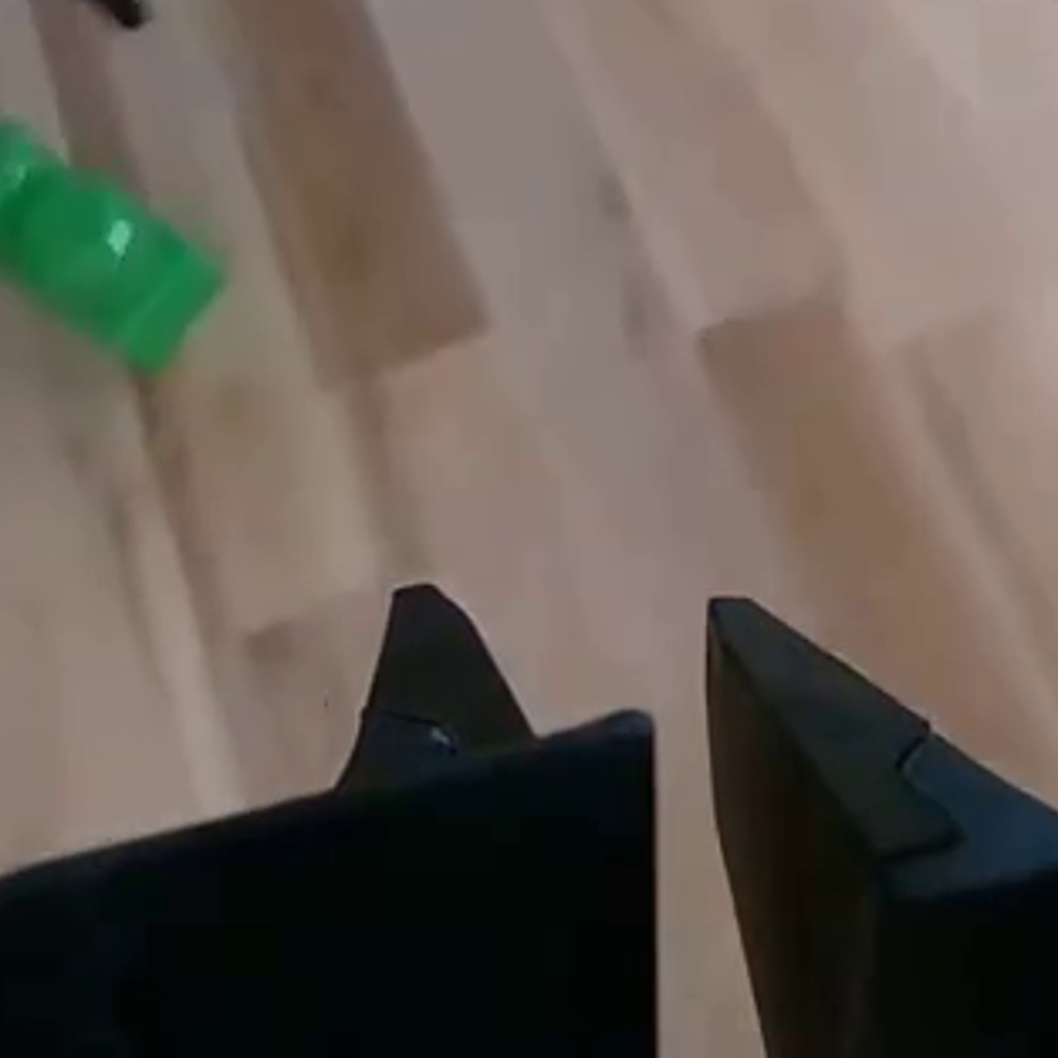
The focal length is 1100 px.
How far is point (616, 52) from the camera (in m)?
0.294
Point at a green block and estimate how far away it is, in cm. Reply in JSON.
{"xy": [32, 214], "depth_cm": 23.9}
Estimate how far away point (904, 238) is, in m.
0.273
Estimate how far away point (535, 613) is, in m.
0.247
